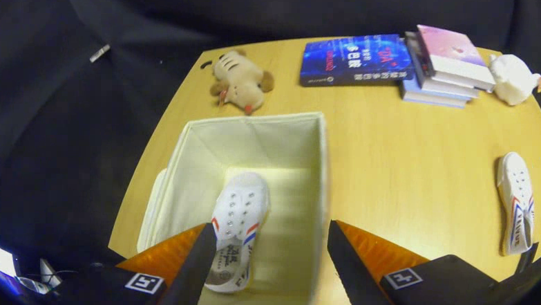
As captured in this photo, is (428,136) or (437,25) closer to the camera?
(428,136)

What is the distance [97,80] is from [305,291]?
105.6cm

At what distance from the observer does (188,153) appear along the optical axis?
31.3 centimetres

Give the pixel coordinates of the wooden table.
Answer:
(412,158)

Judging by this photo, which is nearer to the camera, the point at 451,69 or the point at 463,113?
the point at 451,69

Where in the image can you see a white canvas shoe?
[236, 225]

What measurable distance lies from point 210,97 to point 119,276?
24.36 inches

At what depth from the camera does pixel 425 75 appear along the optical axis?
384 millimetres

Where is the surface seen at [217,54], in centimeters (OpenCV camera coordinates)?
(-20.5, -43.1, 78.3)

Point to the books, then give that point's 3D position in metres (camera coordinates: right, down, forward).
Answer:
(356, 59), at (0.207, -0.252, 0.470)

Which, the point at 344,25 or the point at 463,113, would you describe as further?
the point at 344,25

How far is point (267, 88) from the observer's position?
55.6 centimetres

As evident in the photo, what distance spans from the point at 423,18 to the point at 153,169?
3.354 ft

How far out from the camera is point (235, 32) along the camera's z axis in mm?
740

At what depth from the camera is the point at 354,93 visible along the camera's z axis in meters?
0.49

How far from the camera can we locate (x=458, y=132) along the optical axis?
36.0cm

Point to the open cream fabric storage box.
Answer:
(321,171)

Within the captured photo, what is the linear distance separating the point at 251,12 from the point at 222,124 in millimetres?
615

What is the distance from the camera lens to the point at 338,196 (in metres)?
0.37

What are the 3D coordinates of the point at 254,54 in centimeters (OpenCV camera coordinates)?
(-5.6, -38.1, 70.9)

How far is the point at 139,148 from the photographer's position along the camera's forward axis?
0.94m
